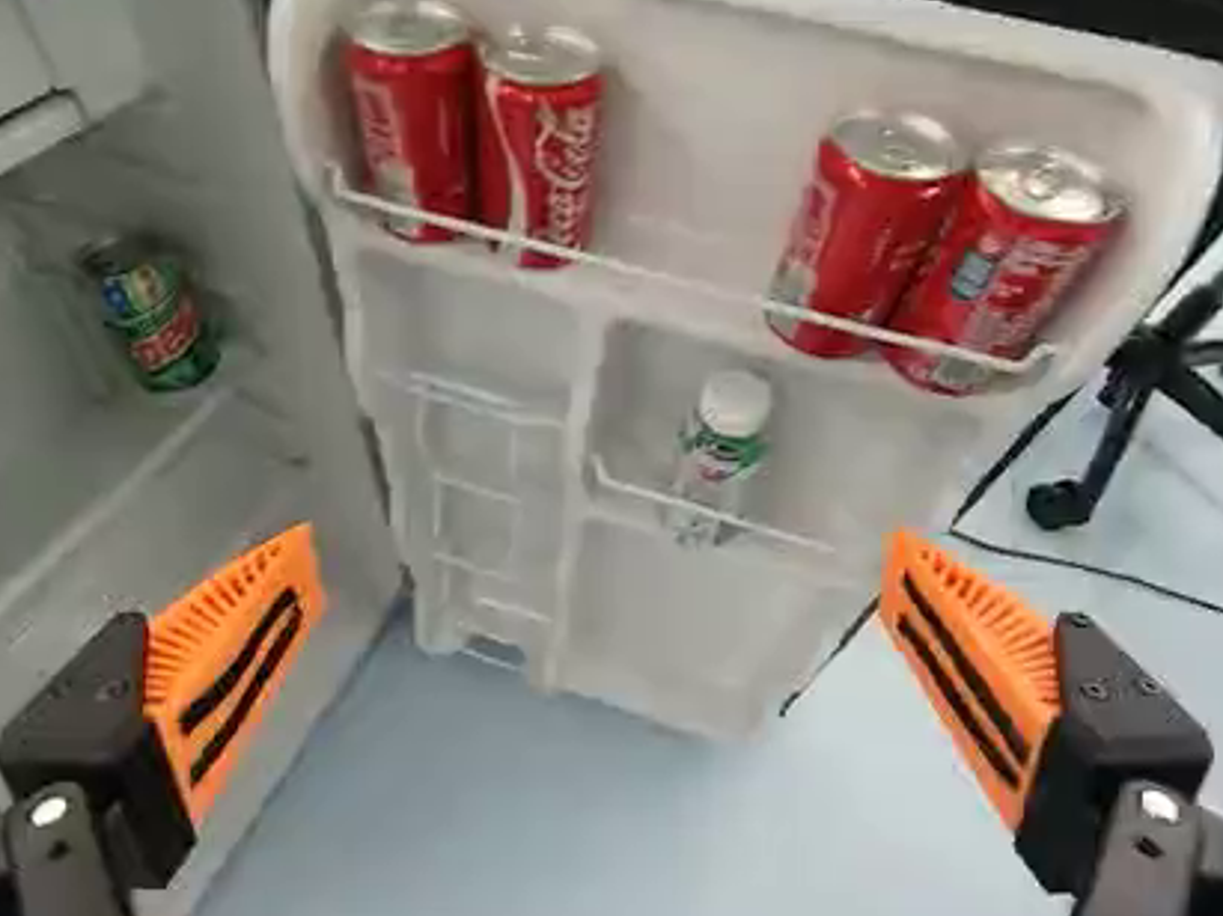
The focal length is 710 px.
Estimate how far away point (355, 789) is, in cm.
72.6
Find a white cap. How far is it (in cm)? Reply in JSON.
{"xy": [733, 402], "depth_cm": 41.0}
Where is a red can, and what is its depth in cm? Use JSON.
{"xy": [885, 179], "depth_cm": 27.2}
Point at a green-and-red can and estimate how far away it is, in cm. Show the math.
Pixel: (150, 307)
Edge pixels: (117, 235), (188, 386)
Apparent size = √((188 - 117)² + (386 - 235)²) = 167 px
True size ≈ 12.3 cm
Depth = focal length × true size / apparent size = 710 × 12.3 / 167 = 52.3 cm
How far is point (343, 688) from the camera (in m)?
0.795
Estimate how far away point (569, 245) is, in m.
0.357
